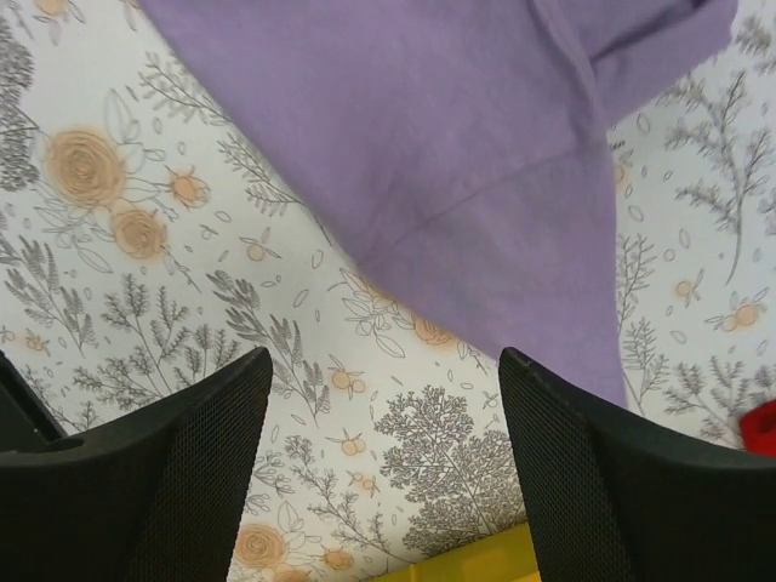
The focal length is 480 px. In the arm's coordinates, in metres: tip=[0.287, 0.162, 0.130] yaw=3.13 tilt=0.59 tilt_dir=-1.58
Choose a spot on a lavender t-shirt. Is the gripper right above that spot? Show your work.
Lavender t-shirt: pixel (438, 126)
Where the gripper would land: (386, 270)
Gap right in the picture ≈ 0.025 m
Gap up in the picture ≈ 0.075 m
Picture right, in the arm's axes = (cos(yaw), sin(yaw)) = (cos(3.13), sin(3.13)) = (-1.000, 0.012)
Picture up, in the arm's axes = (-sin(yaw), cos(yaw)) = (-0.012, -1.000)
Move = gap right · picture right + gap up · picture up = 0.025 · (-1.000, 0.012) + 0.075 · (-0.012, -1.000) = (-0.026, -0.075) m
Goal = tip + move = (0.287, 0.162) + (-0.026, -0.075) = (0.261, 0.087) m
Distance to move = √((-0.026)² + (-0.075)²) = 0.079 m
Lined up (within 0.02 m)? 0.079 ≥ 0.02, so no
